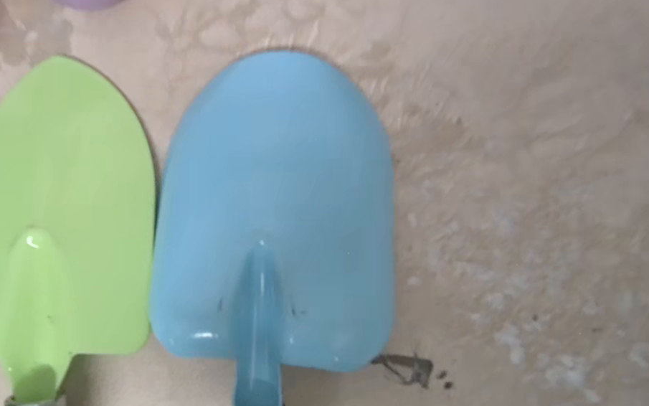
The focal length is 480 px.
So how far away from us is the point at (85, 173) in this picture? Tell me briefly. Answer: The camera is separated from the point at (85, 173) by 0.150m.
Depth to the point at (229, 84), please. Tell me briefly. Answer: The point at (229, 84) is at a depth of 0.149m.
Length of the straight line joining the point at (615, 6) and the point at (356, 109)? Tell me briefly. Answer: The direct distance between the point at (615, 6) and the point at (356, 109) works out to 0.071m.
